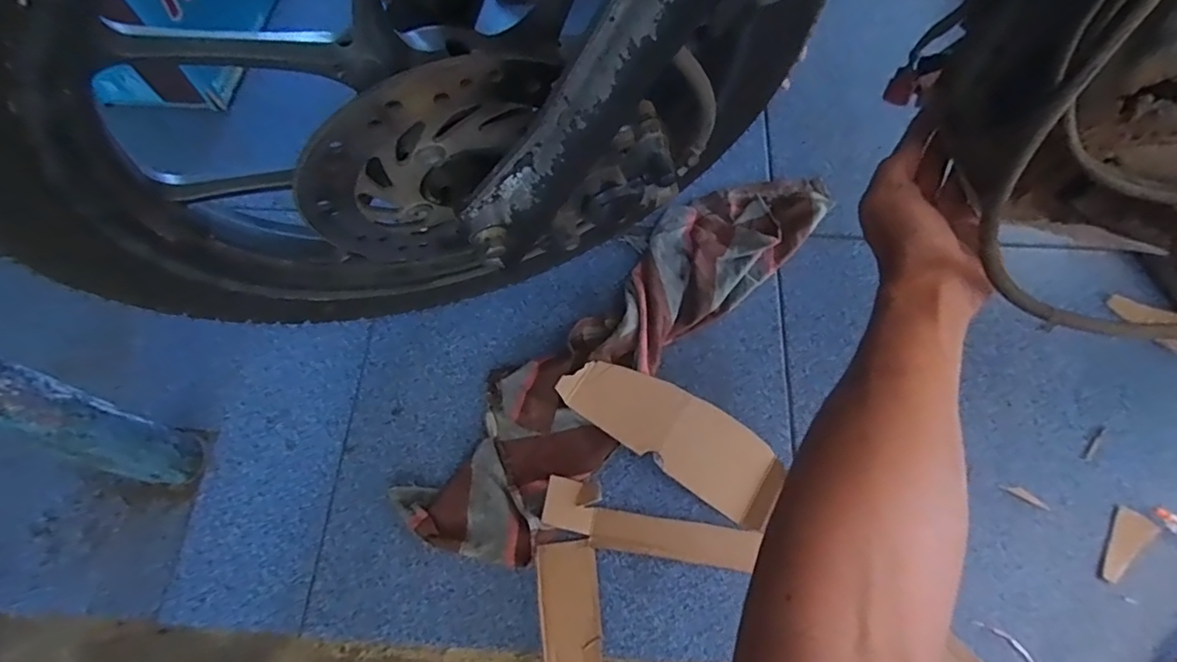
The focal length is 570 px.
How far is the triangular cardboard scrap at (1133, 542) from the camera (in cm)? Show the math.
Endpoints: (1148, 517), (1101, 578)
True size ≈ 6.3 cm
Size in pixels = sqrt((1148 - 1101)^2 + (578 - 517)^2) = 77 px
Distance from the camera = focal length * true size / size in pixels = 570 * 6.3 / 77 = 46.6 cm
